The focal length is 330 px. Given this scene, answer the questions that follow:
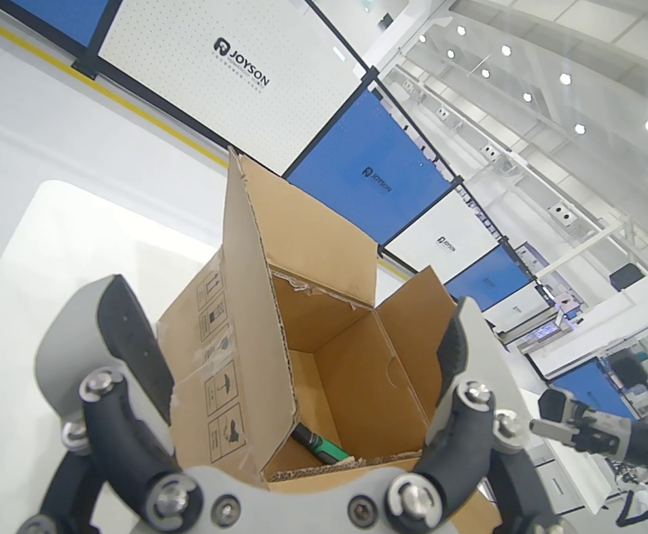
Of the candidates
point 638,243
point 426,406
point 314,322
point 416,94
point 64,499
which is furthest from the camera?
point 416,94

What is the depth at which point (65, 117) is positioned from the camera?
1.517 metres

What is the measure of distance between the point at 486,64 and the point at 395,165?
17.086 feet

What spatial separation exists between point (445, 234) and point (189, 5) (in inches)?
118.28

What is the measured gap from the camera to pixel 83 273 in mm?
379

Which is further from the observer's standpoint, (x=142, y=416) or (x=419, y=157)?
(x=419, y=157)

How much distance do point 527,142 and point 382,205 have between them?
4772 mm

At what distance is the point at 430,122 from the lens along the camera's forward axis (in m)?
6.240

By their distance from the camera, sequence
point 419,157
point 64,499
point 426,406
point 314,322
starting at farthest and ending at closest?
point 419,157, point 314,322, point 426,406, point 64,499

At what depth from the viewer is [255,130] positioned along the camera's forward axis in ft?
7.869

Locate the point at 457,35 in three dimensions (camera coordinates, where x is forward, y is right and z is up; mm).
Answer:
(6454, 2554, 4458)

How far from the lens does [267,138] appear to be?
2.465 metres

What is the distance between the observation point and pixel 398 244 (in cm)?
359.7

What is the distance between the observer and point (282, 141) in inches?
98.92

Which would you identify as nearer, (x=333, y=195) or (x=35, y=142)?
(x=35, y=142)

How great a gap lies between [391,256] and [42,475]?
361.4 centimetres

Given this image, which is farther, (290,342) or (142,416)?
(290,342)

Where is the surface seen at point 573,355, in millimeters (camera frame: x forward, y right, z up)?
(4937, 3721, -1321)

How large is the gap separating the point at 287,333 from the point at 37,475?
34.8cm

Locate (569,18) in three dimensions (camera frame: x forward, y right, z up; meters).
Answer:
(4.529, 3.398, 3.448)

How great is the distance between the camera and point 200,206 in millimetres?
1805

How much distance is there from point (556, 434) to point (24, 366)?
0.640 meters

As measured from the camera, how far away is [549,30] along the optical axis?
16.267 ft
